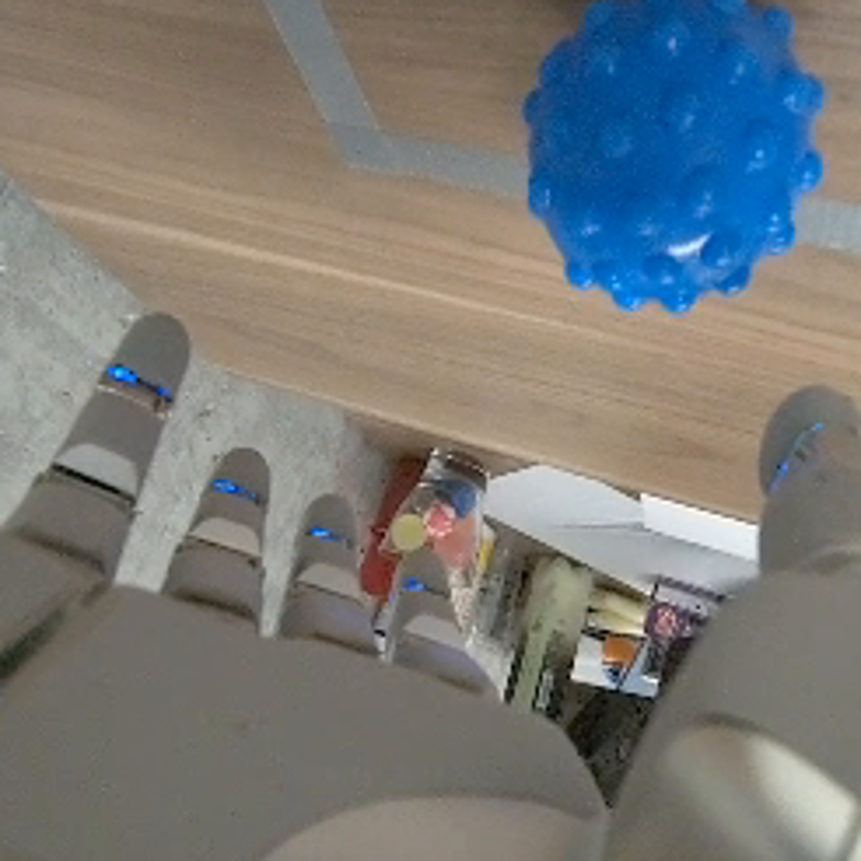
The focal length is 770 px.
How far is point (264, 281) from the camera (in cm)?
38.1
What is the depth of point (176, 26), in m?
0.23
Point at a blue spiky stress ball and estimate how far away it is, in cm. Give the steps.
Position in the image: (673, 99)
Endpoints: (530, 141), (810, 141)
Apparent span = 810 - 530 = 280 px
Real span: about 5.3 cm
Depth = focal length * real span / apparent span = 770 * 5.3 / 280 = 14.6 cm
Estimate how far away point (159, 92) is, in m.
0.27
